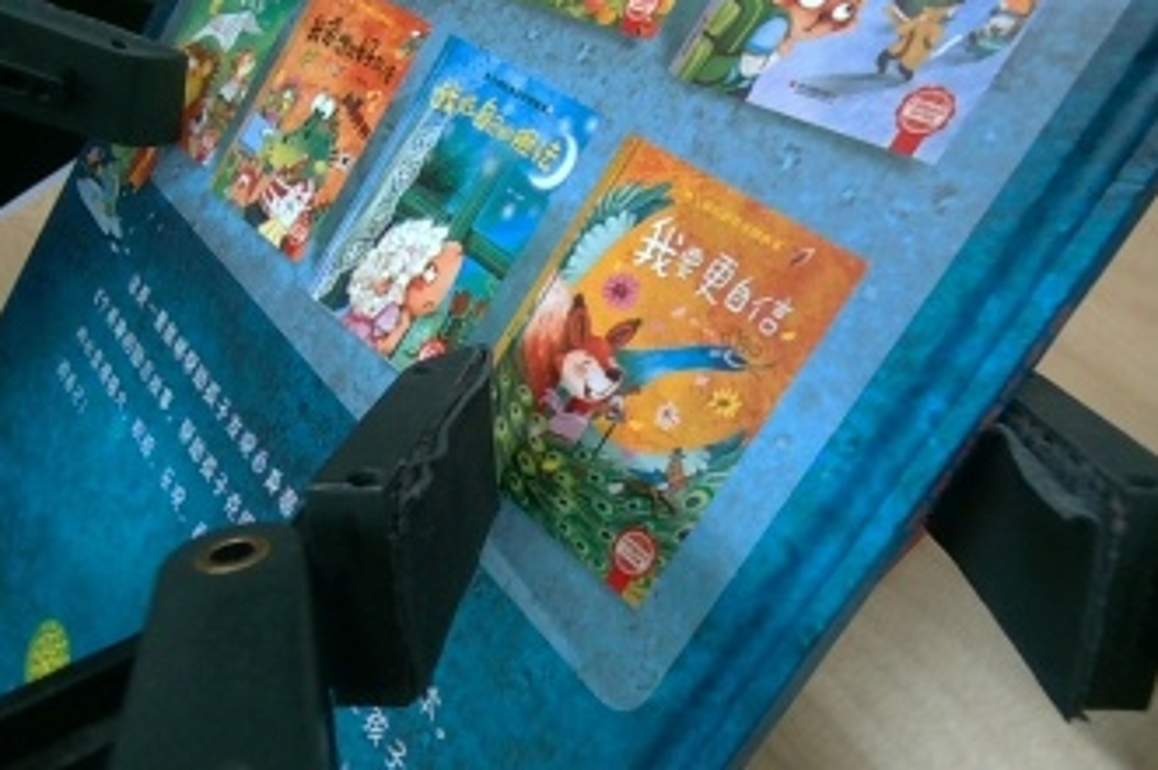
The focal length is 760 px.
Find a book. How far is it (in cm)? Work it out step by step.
Position in the image: (694, 288)
Edge pixels: (539, 523), (749, 200)
Apparent span = √((749 - 539)² + (523 - 200)²) = 385 px
True span ≈ 4.7 cm
Depth = focal length · true span / apparent span = 760 · 4.7 / 385 = 9.3 cm
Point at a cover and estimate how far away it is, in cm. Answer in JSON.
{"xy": [173, 383], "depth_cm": 16.1}
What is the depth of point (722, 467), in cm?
8.4
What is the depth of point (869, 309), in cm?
7.9
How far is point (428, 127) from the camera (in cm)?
12.3
